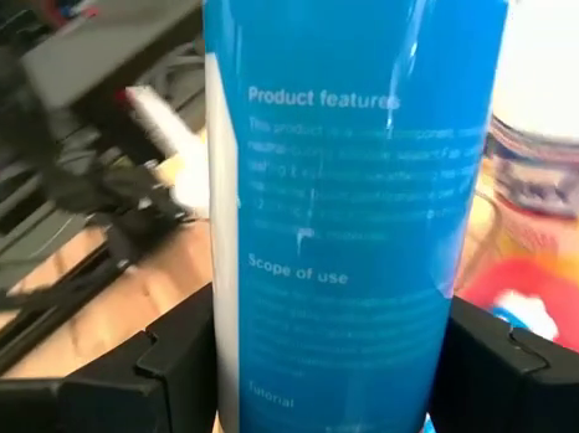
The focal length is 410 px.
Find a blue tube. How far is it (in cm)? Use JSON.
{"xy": [351, 81], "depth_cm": 5.2}
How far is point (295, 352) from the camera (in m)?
0.07
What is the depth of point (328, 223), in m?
0.06
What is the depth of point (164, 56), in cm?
77.7
